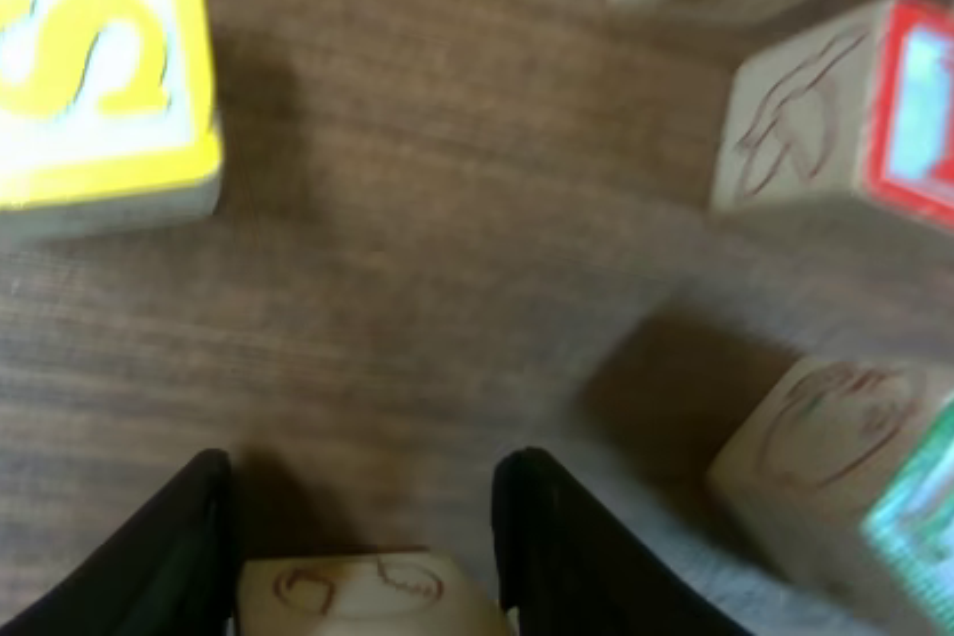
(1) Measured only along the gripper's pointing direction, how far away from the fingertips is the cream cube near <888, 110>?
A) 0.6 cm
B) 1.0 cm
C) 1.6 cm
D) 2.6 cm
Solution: D
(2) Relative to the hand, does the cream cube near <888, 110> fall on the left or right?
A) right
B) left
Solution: A
